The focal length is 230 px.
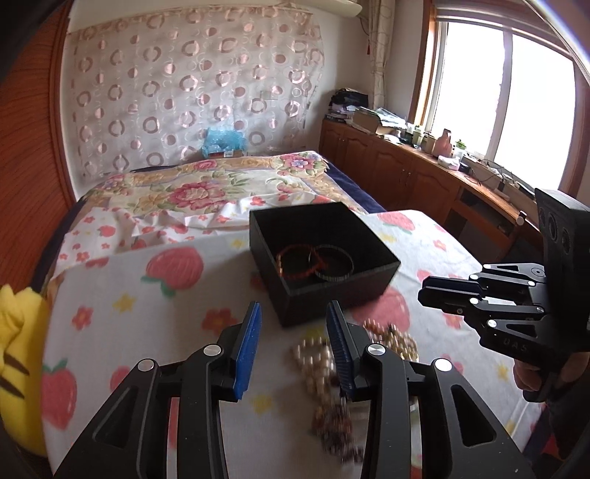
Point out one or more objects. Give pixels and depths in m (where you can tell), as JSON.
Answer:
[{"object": "dark bangle", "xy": [335, 263]}, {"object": "red bead bracelet", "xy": [291, 258]}, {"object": "black open box", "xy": [331, 291], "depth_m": 0.191}, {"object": "floral cover", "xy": [207, 191], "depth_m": 0.984}, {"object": "yellow plush toy", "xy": [21, 353]}]

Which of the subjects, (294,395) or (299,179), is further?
(299,179)

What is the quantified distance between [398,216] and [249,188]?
78.6 centimetres

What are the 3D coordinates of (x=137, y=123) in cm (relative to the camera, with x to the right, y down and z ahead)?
(-128.0, -103.5, 130.3)

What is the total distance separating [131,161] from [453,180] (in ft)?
7.844

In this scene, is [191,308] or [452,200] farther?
[452,200]

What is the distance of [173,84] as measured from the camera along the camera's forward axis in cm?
124.3

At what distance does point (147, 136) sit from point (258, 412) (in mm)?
2047

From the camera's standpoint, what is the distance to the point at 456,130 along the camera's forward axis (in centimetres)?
130.4

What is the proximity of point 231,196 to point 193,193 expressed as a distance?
7.43 inches

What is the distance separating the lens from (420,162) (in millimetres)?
1222

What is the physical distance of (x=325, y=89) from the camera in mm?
1787

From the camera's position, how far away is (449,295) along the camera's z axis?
0.145m

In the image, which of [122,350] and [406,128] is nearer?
[122,350]

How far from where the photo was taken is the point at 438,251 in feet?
1.124

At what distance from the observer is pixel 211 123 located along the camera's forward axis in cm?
163.9

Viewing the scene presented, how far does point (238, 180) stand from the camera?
3.570 ft

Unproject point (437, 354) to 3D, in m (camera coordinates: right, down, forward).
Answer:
(0.158, 0.114, 0.195)
